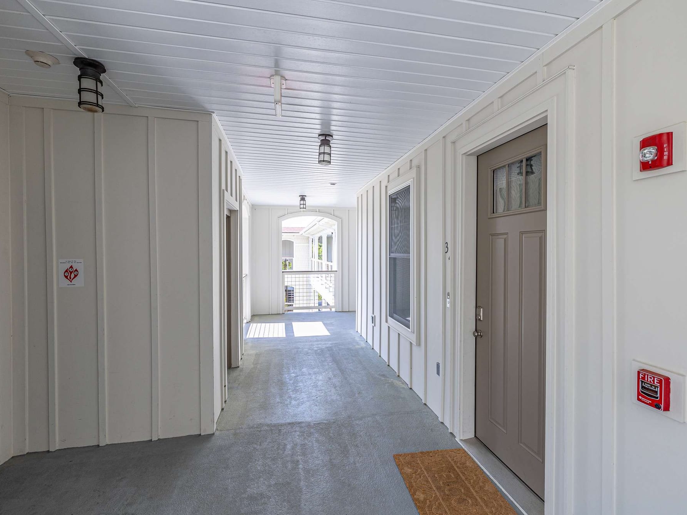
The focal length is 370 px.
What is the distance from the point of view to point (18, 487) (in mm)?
2317

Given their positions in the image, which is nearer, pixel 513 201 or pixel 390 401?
pixel 513 201

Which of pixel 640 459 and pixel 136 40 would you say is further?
pixel 136 40

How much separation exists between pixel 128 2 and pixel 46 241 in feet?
6.23

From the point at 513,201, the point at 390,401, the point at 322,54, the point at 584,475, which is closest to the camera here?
the point at 584,475

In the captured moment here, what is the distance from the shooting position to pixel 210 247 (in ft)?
9.65

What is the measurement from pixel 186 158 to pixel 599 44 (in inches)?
105

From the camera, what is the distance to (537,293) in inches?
84.1

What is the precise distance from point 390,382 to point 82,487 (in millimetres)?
2765

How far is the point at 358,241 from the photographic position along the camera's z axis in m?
6.09

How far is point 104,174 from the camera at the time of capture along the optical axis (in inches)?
108

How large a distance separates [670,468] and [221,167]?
3.41m

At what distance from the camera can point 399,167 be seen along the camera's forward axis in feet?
14.0

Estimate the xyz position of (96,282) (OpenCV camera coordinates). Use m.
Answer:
(-1.83, 0.19, 2.75)

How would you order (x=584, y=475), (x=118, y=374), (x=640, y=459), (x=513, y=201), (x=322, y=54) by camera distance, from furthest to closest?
(x=118, y=374), (x=513, y=201), (x=322, y=54), (x=584, y=475), (x=640, y=459)

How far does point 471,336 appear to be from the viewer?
279cm

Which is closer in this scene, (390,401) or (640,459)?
(640,459)

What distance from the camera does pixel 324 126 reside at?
315cm

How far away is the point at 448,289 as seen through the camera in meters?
2.96

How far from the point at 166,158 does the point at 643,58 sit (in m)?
2.90

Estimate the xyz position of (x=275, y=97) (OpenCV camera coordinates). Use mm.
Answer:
(-418, -991, 2295)

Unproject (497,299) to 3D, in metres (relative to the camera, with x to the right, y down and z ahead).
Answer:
(1.06, 0.29, 2.53)

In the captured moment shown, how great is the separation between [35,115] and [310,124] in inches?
77.2
